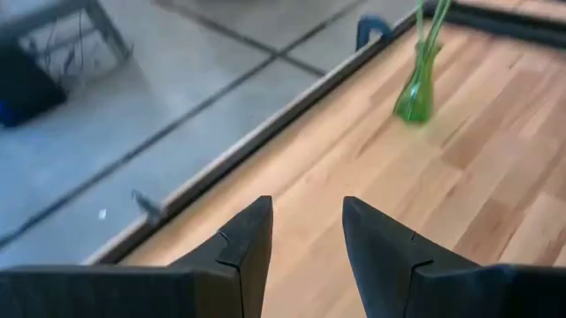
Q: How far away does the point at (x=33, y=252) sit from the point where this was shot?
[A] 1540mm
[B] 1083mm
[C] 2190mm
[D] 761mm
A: [A]
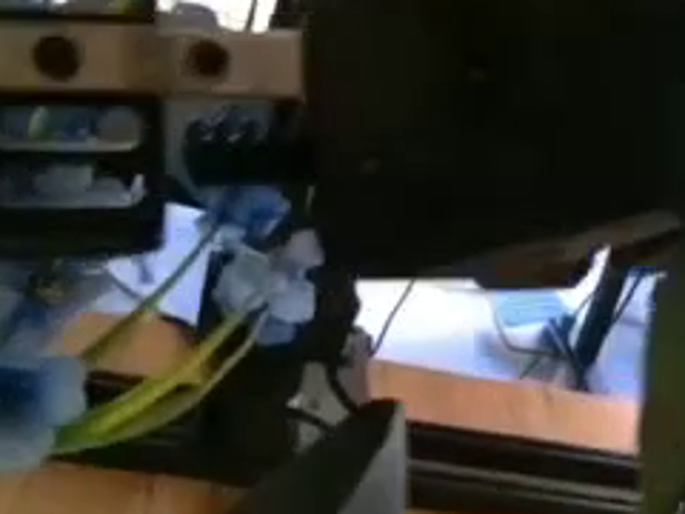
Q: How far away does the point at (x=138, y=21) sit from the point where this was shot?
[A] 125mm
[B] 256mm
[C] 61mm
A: [A]
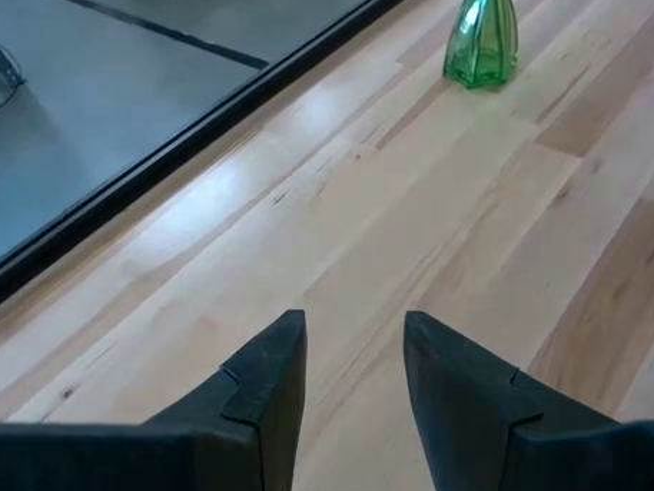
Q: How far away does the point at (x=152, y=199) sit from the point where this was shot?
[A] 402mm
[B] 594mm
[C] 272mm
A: [A]
